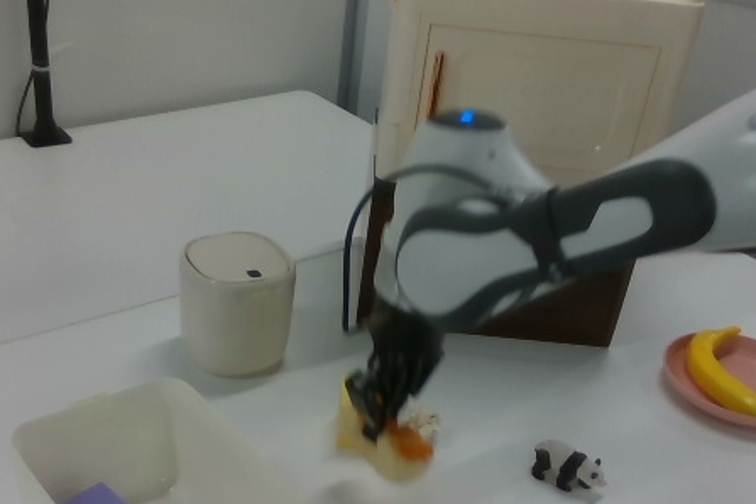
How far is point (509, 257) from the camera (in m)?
0.744
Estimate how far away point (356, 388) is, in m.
0.980
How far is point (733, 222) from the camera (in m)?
0.667
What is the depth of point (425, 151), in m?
0.864
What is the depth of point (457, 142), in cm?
84.7
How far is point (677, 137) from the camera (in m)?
0.690
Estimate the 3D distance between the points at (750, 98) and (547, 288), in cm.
22.9
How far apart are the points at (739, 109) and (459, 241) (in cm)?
20.9
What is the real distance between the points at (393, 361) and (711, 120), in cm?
39.6
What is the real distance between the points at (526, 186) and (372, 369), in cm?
24.4
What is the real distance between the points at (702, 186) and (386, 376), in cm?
40.1
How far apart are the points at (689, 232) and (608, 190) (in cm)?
6.0
